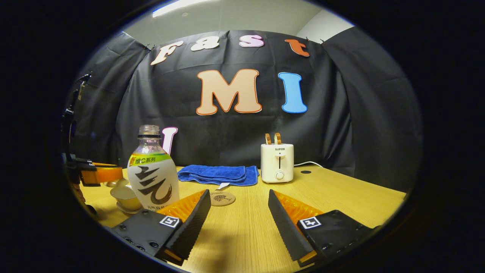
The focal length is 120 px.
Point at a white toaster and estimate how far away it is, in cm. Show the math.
Location: (277, 162)
Edge pixels: (260, 158), (294, 158)
Apparent size = 294 - 260 = 34 px
Real size ≈ 13.0 cm
Depth = focal length · real size / apparent size = 120 · 13.0 / 34 = 45.9 cm
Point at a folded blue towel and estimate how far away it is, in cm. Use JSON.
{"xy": [218, 174], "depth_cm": 49.1}
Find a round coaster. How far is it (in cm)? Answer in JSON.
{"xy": [222, 198], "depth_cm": 32.3}
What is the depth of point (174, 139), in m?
0.715
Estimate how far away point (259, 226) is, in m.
0.196
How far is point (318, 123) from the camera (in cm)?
72.0
